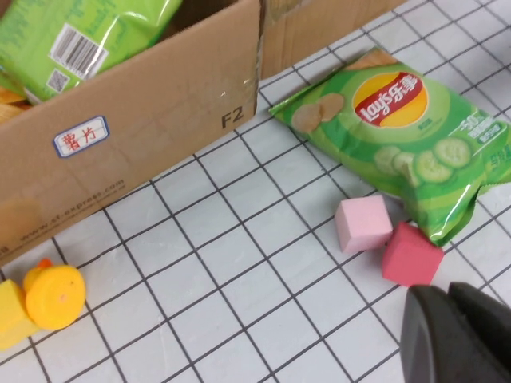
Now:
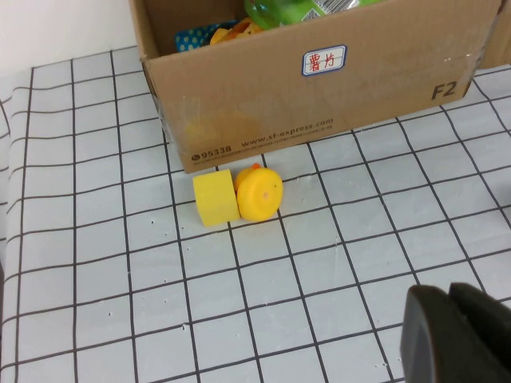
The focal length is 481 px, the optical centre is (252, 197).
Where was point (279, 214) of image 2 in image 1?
[88, 307]
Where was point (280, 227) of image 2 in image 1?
[93, 324]
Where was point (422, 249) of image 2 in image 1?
[248, 299]
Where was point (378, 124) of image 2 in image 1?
[176, 167]
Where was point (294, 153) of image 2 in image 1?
[90, 225]
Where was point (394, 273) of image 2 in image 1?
[225, 337]
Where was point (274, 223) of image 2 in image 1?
[84, 320]
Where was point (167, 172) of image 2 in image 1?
out of view
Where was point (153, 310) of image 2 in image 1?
out of view
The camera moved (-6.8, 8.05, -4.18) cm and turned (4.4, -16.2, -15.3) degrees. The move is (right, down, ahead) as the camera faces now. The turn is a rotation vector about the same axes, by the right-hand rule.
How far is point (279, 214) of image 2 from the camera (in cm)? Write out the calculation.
Match in image 1: (88, 307)
Lens distortion: small
With the camera's turn undone = (88, 307) rotated by (-4.4, 16.2, 15.3) degrees = (200, 311)
Shift in y = 311 - 214 = 97 px
Pixels from centre = 311 - 197 = 114 px
Depth = (focal length · move down - pixels from centre · move ahead) / shift = (481 · 8.05 - 114 · (-4.18)) / 97 = (3872.05 - (-476.52)) / 97 = 4348.57 / 97 = 44.8 cm
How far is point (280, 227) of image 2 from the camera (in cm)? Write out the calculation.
Match in image 1: (93, 324)
Lens distortion: small
With the camera's turn undone = (93, 324) rotated by (-4.4, 16.2, 15.3) degrees = (200, 328)
Shift in y = 328 - 227 = 101 px
Pixels from centre = 328 - 197 = 131 px
Depth = (focal length · move down - pixels from centre · move ahead) / shift = (481 · 8.05 - 131 · (-4.18)) / 101 = (3872.05 - (-547.58)) / 101 = 4419.63 / 101 = 43.8 cm
